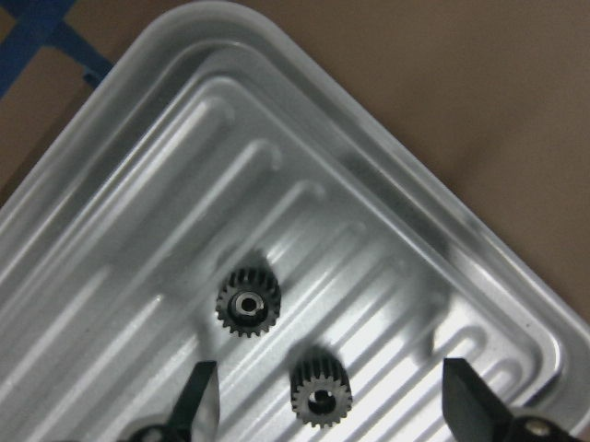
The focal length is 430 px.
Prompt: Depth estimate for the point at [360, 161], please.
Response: The point at [360, 161] appears at a camera distance of 5.6 in.

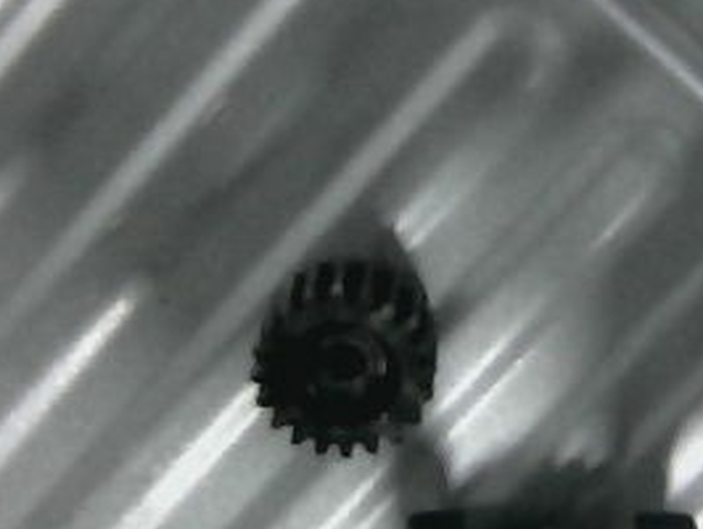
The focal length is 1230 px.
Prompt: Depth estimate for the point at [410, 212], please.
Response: The point at [410, 212] appears at a camera distance of 5.8 in.

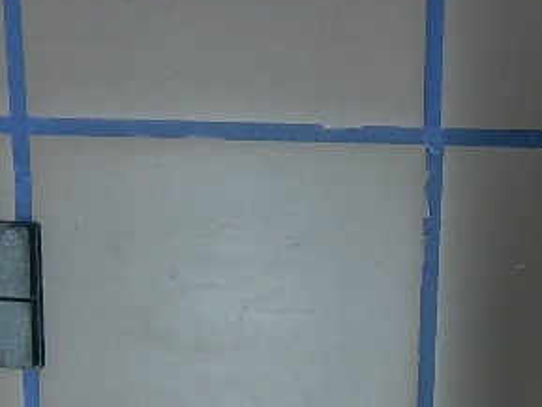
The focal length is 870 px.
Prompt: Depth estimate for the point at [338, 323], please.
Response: The point at [338, 323] appears at a camera distance of 20.0 in.

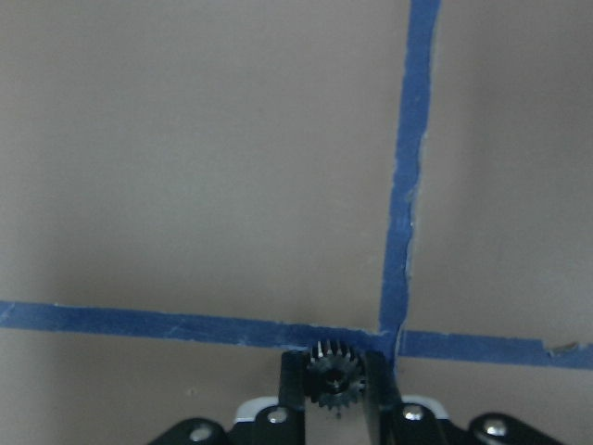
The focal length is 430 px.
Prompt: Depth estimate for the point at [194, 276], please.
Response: The point at [194, 276] appears at a camera distance of 6.0 in.

